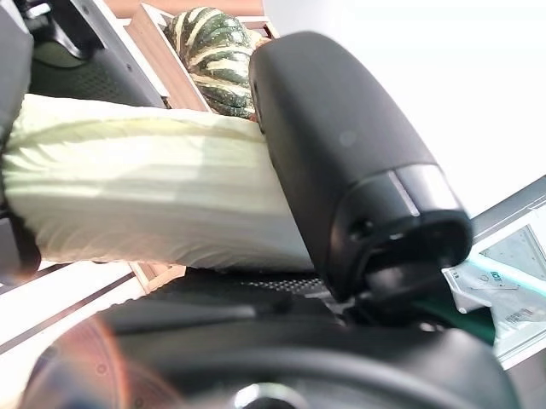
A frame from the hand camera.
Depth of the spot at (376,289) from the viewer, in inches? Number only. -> 2.3
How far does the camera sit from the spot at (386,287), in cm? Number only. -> 5.8
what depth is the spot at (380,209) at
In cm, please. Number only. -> 5.0
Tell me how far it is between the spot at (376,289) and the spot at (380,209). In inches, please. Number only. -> 0.8
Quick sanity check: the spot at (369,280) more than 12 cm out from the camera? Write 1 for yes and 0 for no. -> 0
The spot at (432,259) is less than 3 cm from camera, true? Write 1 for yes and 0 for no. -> 0
